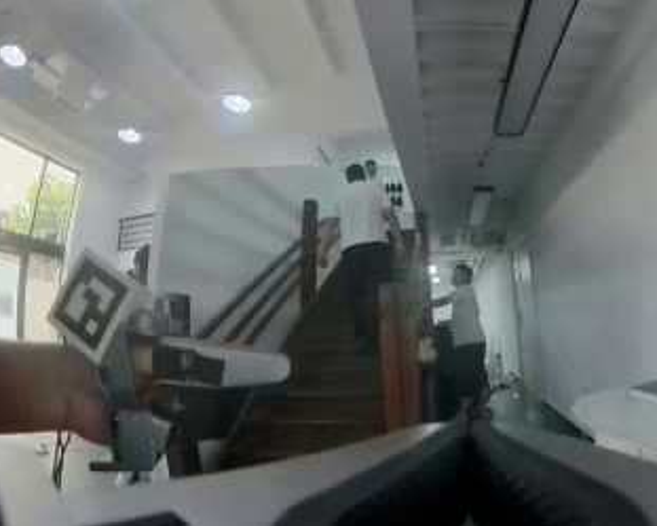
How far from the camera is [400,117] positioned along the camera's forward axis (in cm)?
197.2

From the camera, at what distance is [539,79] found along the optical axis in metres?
1.192

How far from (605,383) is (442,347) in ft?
5.872

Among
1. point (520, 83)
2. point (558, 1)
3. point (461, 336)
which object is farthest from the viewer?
point (461, 336)

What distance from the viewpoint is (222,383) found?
247 mm

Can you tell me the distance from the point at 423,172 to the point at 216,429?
2738 millimetres

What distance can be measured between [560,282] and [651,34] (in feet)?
6.867

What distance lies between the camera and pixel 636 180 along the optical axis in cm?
105.6

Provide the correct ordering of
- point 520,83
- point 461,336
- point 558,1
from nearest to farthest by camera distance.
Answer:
point 558,1 → point 520,83 → point 461,336

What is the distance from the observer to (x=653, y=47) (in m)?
0.749

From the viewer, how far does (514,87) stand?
51.26 inches

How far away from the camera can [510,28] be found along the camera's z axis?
1.290 m

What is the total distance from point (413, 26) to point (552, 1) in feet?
2.128

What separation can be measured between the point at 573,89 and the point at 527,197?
1812 millimetres

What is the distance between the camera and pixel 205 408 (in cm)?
26.3

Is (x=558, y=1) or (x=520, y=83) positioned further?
(x=520, y=83)

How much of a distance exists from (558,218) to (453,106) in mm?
1339

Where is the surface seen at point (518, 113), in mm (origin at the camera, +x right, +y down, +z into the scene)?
(1007, -884, 1482)

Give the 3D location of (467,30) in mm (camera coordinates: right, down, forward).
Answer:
(639, -1280, 1392)

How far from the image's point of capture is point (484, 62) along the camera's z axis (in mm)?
1572

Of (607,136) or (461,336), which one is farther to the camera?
(461,336)

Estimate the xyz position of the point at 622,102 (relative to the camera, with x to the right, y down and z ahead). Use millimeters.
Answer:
(1455, -910, 1089)

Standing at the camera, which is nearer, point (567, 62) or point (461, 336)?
point (567, 62)
